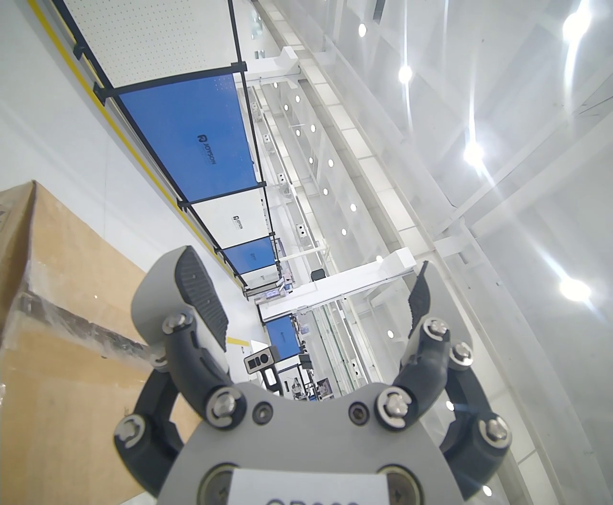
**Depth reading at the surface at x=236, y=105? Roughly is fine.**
Approximately 2.1 metres.

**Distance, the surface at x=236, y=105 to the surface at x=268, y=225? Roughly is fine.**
Approximately 2.1 metres.

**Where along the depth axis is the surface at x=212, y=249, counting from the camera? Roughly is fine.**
Approximately 3.9 metres.

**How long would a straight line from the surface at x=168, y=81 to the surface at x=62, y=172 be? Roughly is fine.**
Approximately 1.1 metres.

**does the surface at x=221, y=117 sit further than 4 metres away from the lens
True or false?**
False.

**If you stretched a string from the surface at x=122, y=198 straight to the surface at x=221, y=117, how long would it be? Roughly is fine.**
Approximately 1.1 metres.

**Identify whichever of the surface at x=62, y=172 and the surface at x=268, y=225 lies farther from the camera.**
The surface at x=268, y=225.

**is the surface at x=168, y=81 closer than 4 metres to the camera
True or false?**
True.

